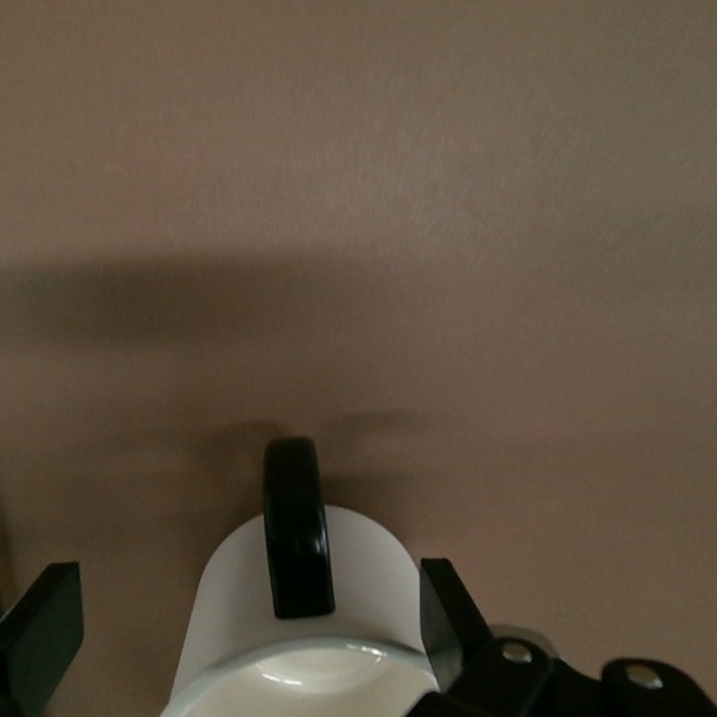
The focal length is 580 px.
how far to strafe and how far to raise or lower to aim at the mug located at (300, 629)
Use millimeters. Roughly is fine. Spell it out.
fourteen millimetres to the right; ten millimetres down

